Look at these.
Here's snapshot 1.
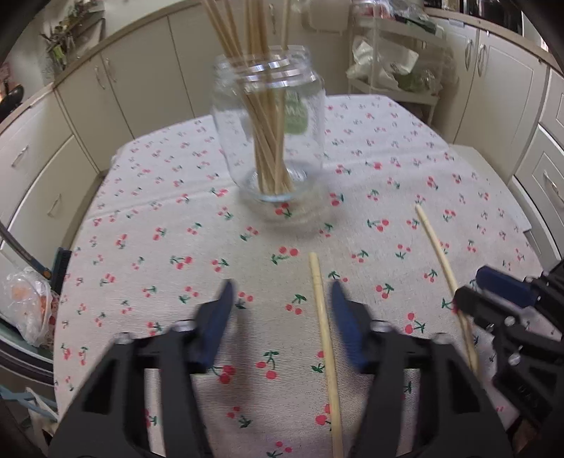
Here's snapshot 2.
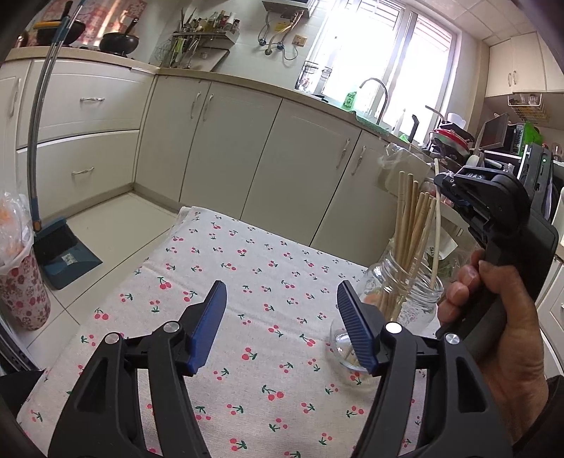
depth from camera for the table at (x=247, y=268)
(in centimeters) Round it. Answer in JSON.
{"answer_cm": 28}
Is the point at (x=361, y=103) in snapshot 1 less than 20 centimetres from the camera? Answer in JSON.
{"answer": false}
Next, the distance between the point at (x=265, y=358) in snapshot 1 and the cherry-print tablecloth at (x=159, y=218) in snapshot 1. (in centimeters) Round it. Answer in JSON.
{"answer_cm": 16}
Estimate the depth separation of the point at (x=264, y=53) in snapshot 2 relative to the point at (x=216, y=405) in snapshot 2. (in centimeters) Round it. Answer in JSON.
{"answer_cm": 107}
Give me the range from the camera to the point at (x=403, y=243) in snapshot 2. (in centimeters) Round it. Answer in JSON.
{"answer_cm": 17}
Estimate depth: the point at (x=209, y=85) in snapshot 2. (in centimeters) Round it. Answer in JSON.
{"answer_cm": 85}
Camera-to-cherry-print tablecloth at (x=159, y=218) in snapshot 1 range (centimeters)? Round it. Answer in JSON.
{"answer_cm": 19}
